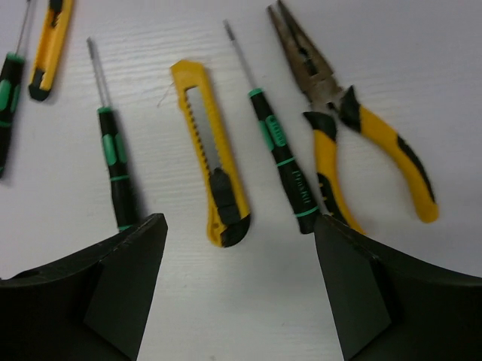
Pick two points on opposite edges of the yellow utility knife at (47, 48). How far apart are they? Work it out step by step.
Actual size: about 1.6 cm
Edge pixels: (37, 46), (61, 52)
Size in pixels = sqrt((61 - 37)^2 + (52 - 46)^2) = 25 px
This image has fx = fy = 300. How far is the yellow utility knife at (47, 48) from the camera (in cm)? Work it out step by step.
Depth = focal length * actual size / size in pixels = 300 * 1.6 / 25 = 19.2 cm
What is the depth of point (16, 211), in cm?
23.1
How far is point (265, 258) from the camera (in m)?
0.208
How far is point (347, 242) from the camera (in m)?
0.101
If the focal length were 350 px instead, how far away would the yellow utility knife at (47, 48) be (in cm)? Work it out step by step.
Depth = focal length * actual size / size in pixels = 350 * 1.6 / 25 = 22.4 cm
